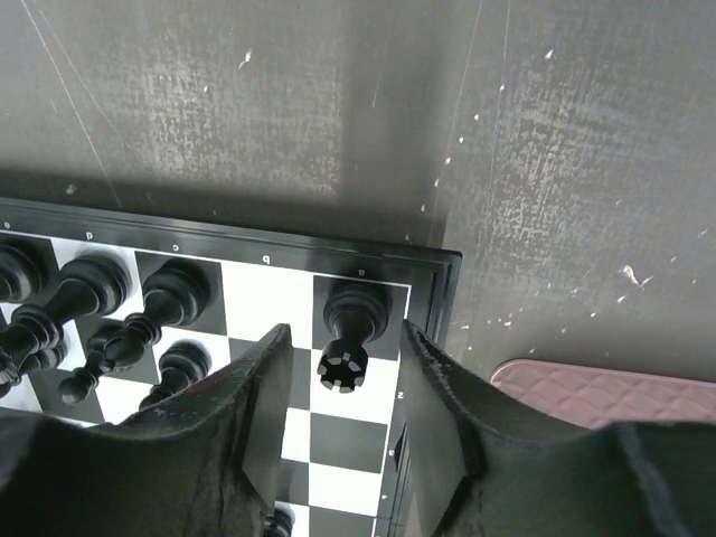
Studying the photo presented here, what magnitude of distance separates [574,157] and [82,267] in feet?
0.60

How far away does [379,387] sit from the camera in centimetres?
18.3

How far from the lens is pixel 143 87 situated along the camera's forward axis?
0.520 ft

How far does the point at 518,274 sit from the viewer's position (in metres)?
0.17

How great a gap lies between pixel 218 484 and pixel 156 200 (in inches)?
5.65

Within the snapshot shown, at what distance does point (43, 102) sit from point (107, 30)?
1.66 inches

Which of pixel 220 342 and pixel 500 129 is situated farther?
pixel 220 342

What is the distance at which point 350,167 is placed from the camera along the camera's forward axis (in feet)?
0.53

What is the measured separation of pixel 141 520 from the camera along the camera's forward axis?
50 millimetres

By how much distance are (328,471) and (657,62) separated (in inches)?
8.27

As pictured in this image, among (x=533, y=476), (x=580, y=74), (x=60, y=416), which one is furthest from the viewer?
(x=60, y=416)

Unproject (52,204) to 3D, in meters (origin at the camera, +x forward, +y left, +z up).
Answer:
(0.162, 0.114, 0.025)

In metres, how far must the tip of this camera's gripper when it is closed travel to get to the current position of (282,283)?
0.03

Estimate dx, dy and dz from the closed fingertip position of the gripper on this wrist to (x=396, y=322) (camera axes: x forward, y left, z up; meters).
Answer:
(0.018, -0.018, 0.001)

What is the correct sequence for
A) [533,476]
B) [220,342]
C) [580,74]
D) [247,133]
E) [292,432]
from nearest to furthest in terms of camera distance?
1. [533,476]
2. [580,74]
3. [247,133]
4. [220,342]
5. [292,432]

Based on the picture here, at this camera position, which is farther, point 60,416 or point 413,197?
point 60,416

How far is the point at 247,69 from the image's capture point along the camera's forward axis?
0.15 meters

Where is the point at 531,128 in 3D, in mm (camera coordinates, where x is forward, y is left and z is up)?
(146, -58, 48)

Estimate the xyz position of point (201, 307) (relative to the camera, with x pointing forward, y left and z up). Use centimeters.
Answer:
(17.1, 6.1, -1.4)

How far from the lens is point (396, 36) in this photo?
13.9 cm

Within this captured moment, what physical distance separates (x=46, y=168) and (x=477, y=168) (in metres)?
0.17

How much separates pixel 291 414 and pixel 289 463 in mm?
35

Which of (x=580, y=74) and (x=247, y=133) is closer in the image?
(x=580, y=74)

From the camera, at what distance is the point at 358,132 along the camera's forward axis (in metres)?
0.15

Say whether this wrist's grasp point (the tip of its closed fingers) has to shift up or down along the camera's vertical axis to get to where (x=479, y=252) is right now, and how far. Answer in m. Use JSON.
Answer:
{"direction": "up", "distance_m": 0.028}

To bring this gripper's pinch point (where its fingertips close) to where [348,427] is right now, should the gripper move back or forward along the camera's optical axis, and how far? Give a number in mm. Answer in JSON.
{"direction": "forward", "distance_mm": 49}

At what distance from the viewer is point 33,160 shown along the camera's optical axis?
0.589 feet
